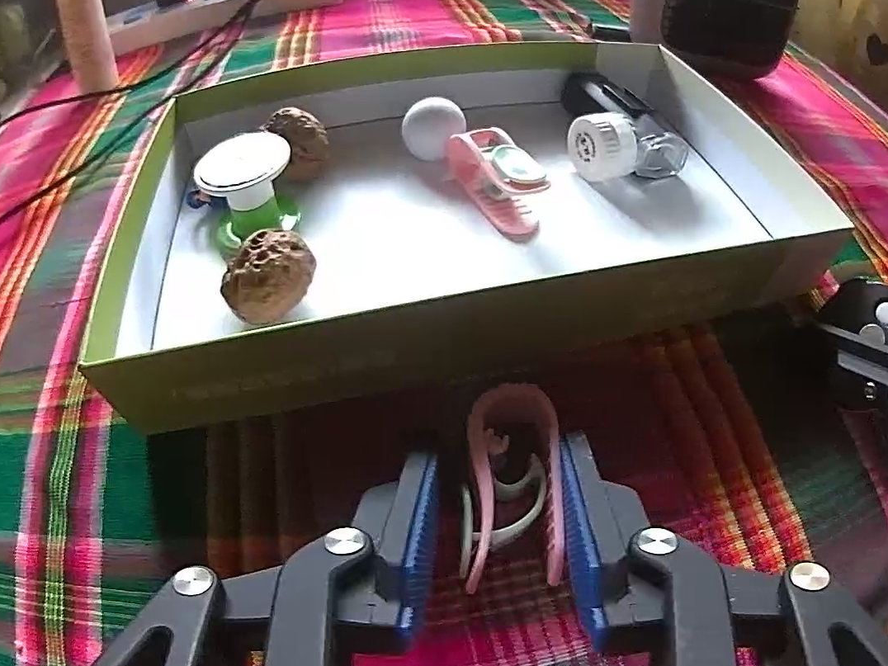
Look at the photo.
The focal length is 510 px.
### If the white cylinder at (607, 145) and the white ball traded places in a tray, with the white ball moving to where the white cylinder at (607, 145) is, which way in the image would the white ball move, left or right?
Right.

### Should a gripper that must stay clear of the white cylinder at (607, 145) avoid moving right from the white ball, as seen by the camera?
Yes.

